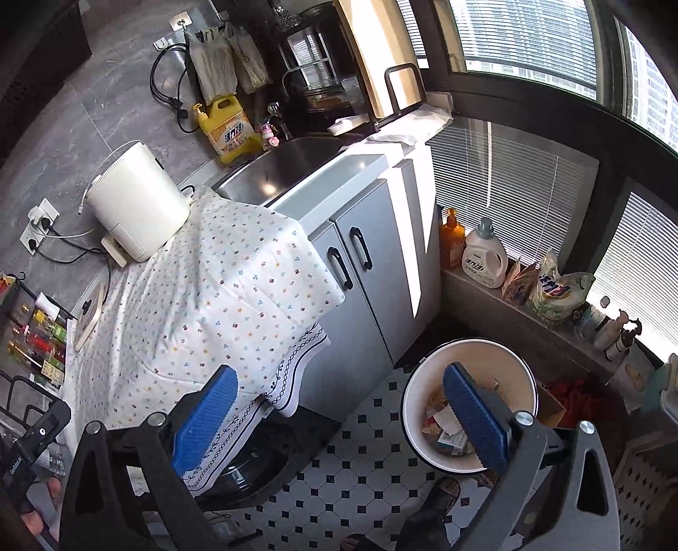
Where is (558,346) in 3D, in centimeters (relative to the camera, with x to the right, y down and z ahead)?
(74.4, 18.9, 63.3)

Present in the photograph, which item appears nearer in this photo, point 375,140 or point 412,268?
point 375,140

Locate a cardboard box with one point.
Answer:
[551, 407]

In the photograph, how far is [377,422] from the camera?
3.315 feet

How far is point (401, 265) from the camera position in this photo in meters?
0.687

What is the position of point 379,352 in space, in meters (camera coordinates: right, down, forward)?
(0.139, 0.209, 0.867)

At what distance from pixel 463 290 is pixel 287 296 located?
0.720m

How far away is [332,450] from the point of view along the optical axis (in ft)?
3.248

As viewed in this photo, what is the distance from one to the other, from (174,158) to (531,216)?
1.103 metres

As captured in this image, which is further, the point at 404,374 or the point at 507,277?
the point at 404,374

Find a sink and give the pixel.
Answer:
(280,165)

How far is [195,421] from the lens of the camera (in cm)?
7.2

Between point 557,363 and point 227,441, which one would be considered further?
point 557,363

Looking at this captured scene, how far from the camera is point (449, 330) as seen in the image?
1090mm

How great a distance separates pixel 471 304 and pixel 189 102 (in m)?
1.216

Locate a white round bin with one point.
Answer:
(504, 356)

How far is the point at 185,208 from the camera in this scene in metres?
0.556

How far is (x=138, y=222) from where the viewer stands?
1.506 feet

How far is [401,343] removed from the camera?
97.4cm

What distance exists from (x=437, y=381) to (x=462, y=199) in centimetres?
58.2
